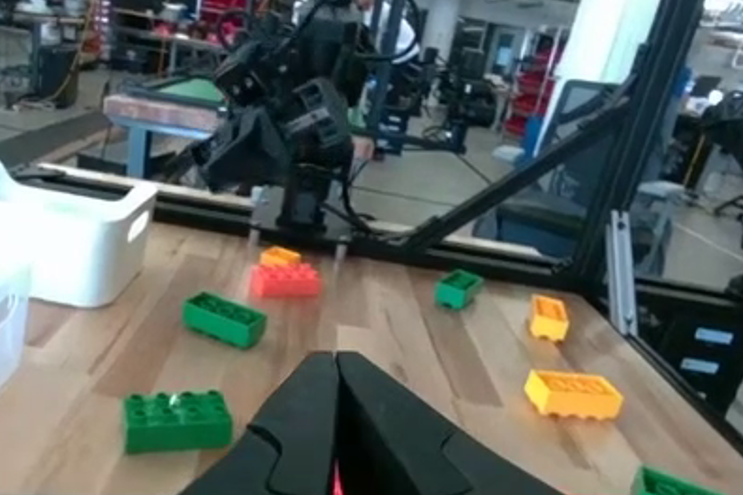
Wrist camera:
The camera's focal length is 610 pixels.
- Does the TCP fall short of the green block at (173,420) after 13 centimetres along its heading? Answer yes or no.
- Yes
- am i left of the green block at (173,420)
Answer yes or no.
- No
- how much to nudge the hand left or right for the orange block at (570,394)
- 206 millimetres to the right
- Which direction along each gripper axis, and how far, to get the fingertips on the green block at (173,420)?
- 79 millimetres to the left / 149 millimetres down / 216 millimetres forward
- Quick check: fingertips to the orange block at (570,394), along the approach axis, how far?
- 312 millimetres
